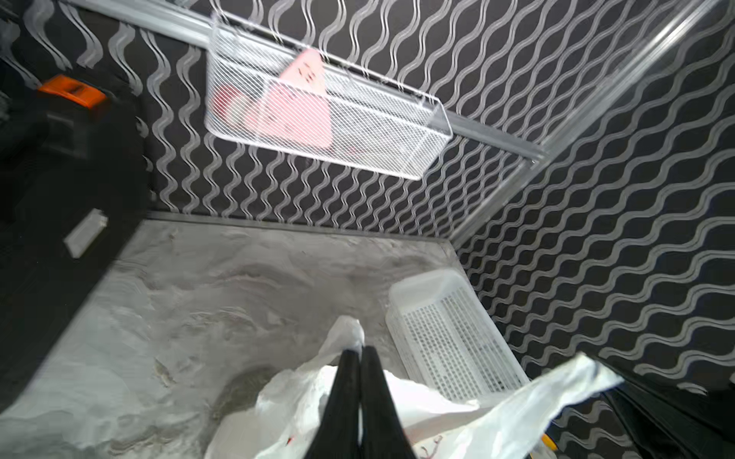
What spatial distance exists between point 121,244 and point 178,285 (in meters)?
0.12

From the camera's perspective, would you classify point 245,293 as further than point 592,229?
No

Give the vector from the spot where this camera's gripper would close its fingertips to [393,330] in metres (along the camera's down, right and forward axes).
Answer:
(0.204, 0.075, 0.522)

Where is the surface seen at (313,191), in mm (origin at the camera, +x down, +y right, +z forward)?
(-61, -123, 646)

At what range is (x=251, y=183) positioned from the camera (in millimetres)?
587

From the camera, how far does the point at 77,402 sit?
0.36 meters

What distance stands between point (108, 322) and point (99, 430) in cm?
14.3

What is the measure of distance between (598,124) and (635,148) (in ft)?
0.33

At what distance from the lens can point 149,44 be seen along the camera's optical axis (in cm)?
38.3

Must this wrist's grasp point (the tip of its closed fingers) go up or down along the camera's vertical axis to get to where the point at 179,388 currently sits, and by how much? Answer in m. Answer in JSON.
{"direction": "down", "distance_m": 0.205}

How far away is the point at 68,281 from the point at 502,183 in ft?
3.24

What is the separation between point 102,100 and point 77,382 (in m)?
0.37

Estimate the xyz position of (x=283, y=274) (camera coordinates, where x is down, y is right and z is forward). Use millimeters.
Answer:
(125, -183, 602)

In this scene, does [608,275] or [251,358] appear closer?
[251,358]

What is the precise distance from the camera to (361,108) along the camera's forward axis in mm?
378

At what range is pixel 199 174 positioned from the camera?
54.6 centimetres

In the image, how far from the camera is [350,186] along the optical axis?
66.8 cm

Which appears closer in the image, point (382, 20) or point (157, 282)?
point (382, 20)

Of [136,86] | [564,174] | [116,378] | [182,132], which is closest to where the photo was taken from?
[116,378]

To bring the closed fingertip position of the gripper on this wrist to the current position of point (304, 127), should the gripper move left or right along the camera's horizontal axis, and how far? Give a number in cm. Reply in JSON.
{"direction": "left", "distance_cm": 8.5}

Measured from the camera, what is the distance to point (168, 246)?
1.737ft

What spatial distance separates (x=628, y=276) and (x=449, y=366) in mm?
432

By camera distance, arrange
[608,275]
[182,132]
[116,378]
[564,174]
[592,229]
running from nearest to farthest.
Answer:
[116,378], [182,132], [608,275], [592,229], [564,174]

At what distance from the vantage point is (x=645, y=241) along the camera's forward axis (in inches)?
21.33

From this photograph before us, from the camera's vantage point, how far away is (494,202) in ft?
2.82

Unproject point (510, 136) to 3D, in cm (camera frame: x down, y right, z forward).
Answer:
(-19.4, 37.9, 65.5)

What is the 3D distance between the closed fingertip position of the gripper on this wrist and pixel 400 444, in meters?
0.04
